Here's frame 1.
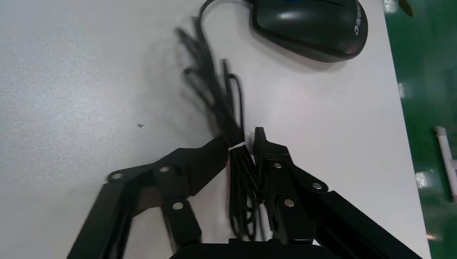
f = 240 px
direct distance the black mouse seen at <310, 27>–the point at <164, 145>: 14 cm.
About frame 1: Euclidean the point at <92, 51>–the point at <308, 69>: 16 cm.
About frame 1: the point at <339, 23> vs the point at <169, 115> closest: The point at <169, 115>.
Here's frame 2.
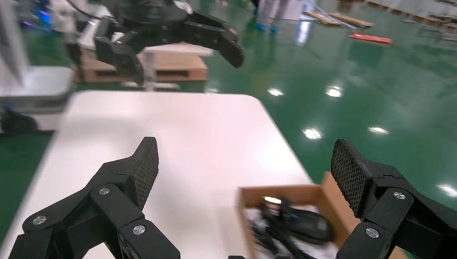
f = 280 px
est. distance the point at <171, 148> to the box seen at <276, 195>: 27 cm.
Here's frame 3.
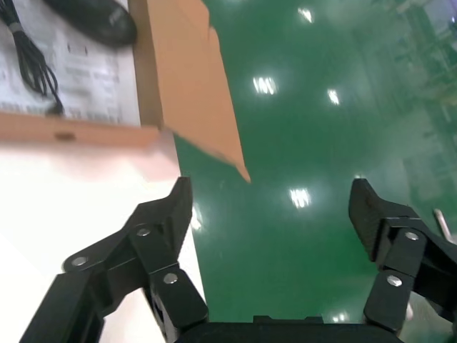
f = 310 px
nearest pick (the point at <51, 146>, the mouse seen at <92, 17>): The point at <51, 146>.
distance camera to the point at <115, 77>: 37 cm.
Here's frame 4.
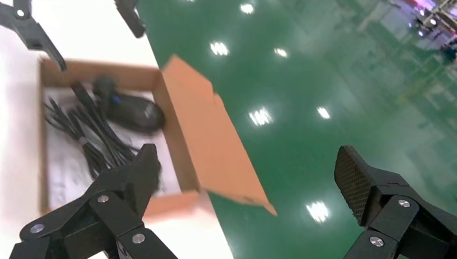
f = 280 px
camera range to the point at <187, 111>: 45 cm.
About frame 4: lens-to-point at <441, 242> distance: 9 cm.
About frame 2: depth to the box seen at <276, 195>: 55 cm.
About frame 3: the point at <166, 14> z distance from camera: 40 cm.
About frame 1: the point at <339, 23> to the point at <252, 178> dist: 14 cm.
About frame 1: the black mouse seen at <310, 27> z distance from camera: 18 cm.
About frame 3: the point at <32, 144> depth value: 30 cm.
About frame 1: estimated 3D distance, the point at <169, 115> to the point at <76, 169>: 6 cm.
